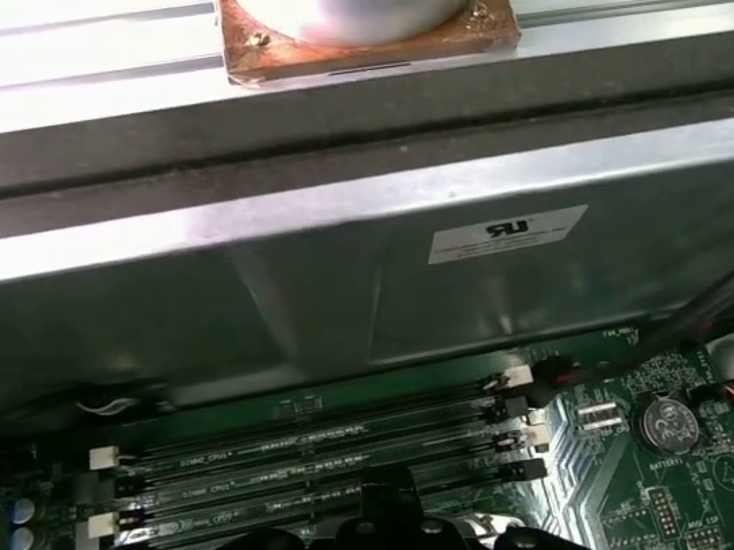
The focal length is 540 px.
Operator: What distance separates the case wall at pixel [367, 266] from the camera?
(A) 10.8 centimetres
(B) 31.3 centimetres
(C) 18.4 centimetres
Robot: A
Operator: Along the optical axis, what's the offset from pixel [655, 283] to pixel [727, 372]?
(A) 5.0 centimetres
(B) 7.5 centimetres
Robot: A
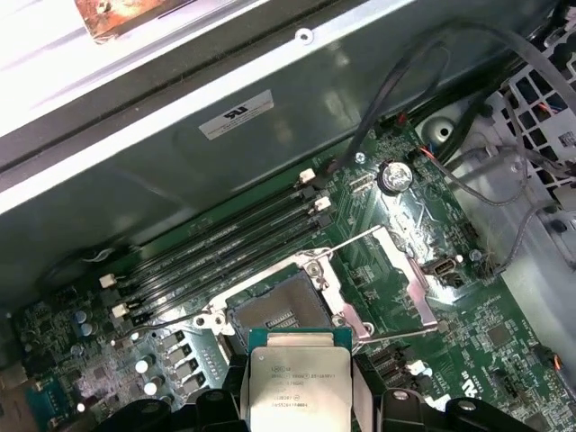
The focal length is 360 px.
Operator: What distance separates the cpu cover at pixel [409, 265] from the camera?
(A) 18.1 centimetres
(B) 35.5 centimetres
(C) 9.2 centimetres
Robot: A
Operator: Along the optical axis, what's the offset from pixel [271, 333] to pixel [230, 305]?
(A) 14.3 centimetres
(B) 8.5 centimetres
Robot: B
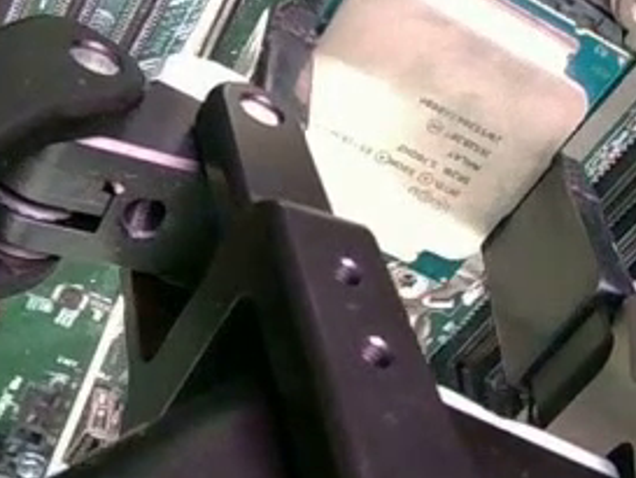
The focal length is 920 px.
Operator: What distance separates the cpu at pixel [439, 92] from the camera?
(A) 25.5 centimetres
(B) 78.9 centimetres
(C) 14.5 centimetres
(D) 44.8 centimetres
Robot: C
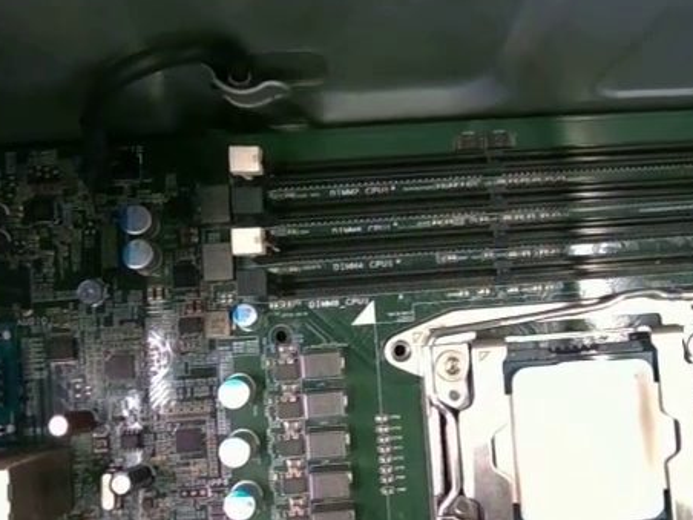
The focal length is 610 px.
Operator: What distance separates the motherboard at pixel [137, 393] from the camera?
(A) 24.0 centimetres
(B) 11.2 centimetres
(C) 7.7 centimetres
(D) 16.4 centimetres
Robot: D
